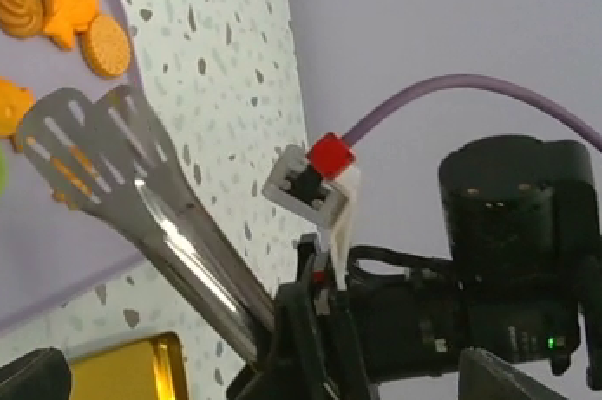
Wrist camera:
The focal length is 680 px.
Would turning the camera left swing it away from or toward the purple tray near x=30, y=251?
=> Toward
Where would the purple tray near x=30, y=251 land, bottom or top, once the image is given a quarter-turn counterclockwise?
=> Bottom
